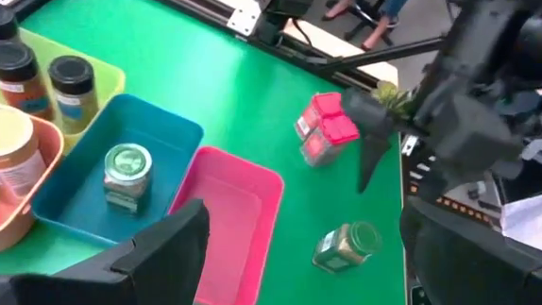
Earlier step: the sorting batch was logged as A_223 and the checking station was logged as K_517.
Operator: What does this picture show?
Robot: A robot's view of a green table with small jars, some sorted into colourful trays and others loose on the surface, with a dark robot arm on the right.
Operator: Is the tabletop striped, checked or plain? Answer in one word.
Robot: Plain
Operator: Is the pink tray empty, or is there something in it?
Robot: It looks empty
Operator: Can you measure the point at (x=325, y=129) to the jar at (x=347, y=247) (meters)? Leave out the unit.
Robot: 0.194
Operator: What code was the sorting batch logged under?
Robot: The sorting batch was logged as A_223.
Operator: The spot at (x=120, y=37) or the spot at (x=492, y=226), farther from camera?
Robot: spot at (x=492, y=226)
Operator: Which is the more faraway one, the point at (x=325, y=129) or the jar at (x=347, y=247)?
Robot: point at (x=325, y=129)
